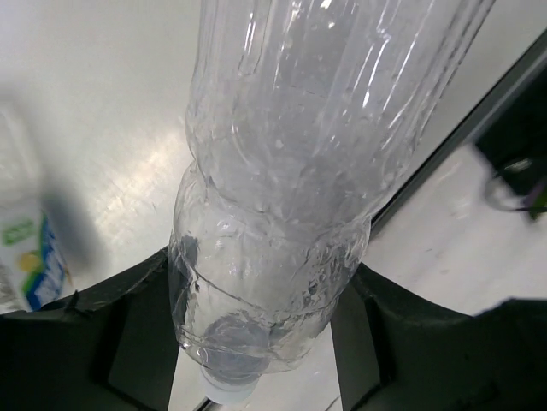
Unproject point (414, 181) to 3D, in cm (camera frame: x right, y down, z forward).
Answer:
(12.3, -2.4, 29.0)

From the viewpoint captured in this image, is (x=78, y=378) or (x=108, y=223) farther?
(x=108, y=223)

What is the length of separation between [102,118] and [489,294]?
0.380m

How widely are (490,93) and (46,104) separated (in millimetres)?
348

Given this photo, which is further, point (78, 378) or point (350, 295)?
point (350, 295)

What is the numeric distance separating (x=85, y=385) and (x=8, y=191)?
238mm

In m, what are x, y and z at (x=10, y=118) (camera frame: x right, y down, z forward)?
(-0.182, -0.062, 0.230)

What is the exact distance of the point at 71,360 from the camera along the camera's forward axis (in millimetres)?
58

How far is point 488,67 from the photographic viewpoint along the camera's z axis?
0.914ft

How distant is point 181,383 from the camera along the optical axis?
0.300 meters

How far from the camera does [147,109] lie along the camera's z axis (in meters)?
0.243

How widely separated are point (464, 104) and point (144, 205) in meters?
0.277

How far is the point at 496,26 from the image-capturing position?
27.2 centimetres

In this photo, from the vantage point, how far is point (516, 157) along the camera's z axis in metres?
0.295

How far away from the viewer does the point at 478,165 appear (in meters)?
0.294

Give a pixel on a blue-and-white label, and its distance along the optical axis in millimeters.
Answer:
[30, 248], 210 millimeters

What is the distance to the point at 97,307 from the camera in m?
0.072

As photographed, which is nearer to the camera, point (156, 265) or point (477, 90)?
point (156, 265)
